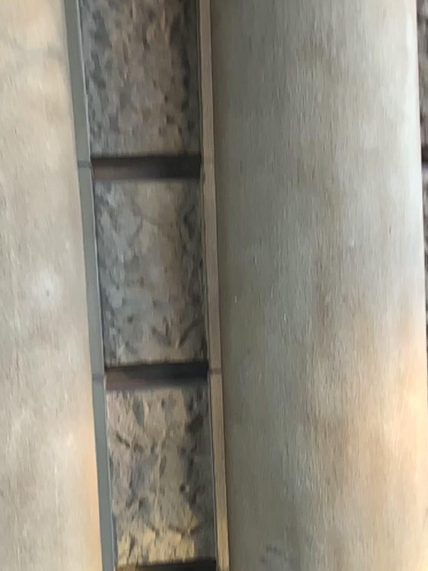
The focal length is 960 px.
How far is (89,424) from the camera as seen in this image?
1.83m

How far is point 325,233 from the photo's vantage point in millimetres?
1722

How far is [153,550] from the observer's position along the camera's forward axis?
241 centimetres

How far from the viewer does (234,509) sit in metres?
1.84

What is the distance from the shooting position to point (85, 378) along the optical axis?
5.98ft

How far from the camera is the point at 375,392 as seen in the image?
1.75m

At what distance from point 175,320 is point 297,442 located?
0.70 metres

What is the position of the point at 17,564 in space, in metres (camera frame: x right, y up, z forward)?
(-0.36, -0.51, 1.73)

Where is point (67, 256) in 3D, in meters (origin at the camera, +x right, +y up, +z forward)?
(-0.27, 0.05, 1.81)

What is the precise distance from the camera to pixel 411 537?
180 centimetres

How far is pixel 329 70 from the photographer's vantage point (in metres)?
1.71

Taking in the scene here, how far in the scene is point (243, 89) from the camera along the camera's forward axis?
5.82 feet

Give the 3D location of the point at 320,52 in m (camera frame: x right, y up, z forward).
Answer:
(0.19, 0.41, 1.71)

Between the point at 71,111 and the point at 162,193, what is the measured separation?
21.2 inches
